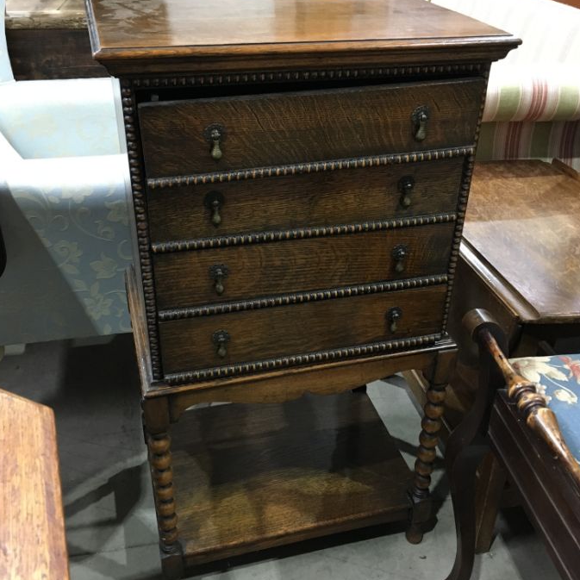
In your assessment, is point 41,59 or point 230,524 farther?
point 41,59

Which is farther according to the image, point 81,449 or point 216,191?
point 81,449

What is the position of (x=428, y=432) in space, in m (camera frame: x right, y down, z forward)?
(0.29, 0.30, 1.36)

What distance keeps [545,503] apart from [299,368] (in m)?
0.46

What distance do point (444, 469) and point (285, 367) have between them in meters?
0.75

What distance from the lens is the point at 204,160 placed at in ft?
3.04

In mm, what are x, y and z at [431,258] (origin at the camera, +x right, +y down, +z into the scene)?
(250, -55, 1140)

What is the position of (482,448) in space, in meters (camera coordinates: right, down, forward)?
(0.35, 0.29, 1.17)

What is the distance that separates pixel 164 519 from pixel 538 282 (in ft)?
2.88

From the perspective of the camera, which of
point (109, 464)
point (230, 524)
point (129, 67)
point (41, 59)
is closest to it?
point (129, 67)

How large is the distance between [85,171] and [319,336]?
2.21 feet

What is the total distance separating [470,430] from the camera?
3.74ft

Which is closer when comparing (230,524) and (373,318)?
(373,318)

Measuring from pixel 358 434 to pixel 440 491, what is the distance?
26cm

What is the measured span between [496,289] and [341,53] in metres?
0.61

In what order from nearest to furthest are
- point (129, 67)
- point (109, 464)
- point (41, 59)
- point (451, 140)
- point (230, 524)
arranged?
point (129, 67) → point (451, 140) → point (230, 524) → point (109, 464) → point (41, 59)

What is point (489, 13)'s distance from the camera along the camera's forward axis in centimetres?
304

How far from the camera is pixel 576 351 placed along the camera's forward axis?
4.88 feet

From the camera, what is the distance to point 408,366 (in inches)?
49.4

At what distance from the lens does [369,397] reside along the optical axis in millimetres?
1828

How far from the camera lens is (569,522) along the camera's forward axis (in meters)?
0.91

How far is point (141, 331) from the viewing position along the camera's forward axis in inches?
48.0

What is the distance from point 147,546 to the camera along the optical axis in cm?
149
